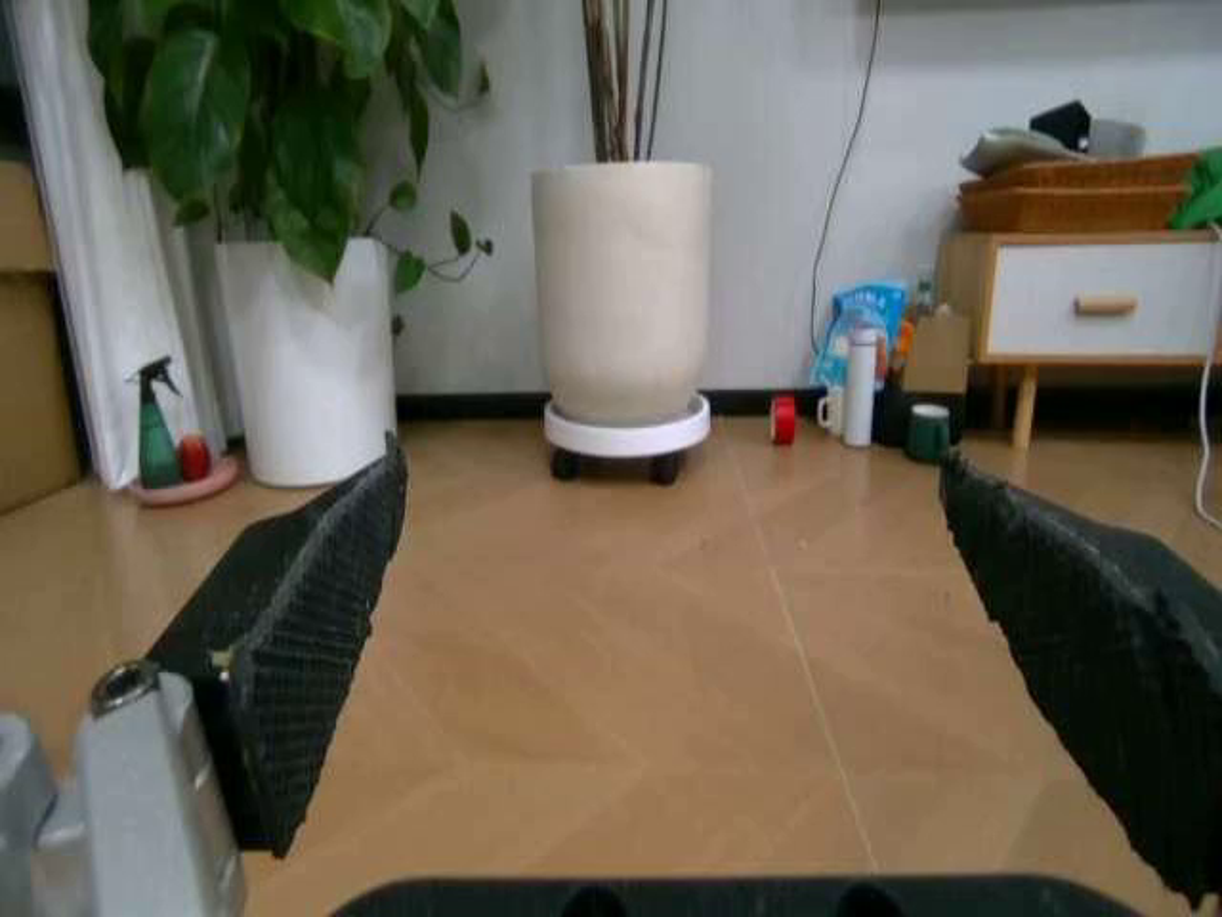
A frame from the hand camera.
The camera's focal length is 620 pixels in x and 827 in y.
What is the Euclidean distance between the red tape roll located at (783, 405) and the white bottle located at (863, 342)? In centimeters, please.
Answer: 22
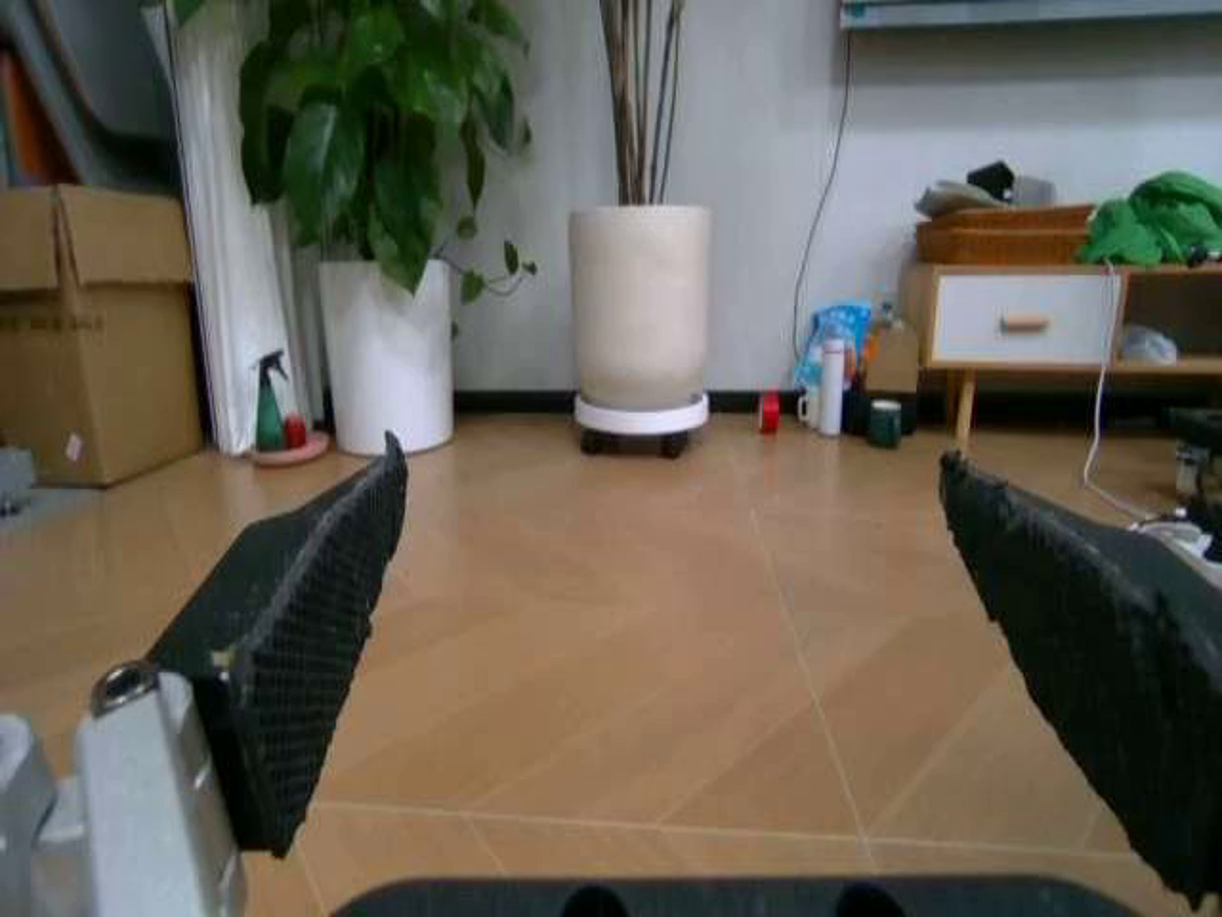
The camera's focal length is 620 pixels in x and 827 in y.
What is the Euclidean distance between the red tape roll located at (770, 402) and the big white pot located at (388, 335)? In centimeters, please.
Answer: 116
